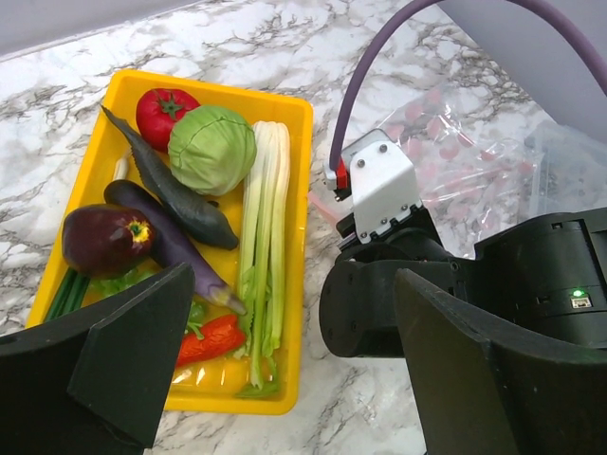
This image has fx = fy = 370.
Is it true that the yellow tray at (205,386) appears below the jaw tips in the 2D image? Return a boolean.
true
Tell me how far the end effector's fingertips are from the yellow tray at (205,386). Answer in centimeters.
roughly 29.3 cm
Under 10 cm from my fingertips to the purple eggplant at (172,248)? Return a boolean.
false
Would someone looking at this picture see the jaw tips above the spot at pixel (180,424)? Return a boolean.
true
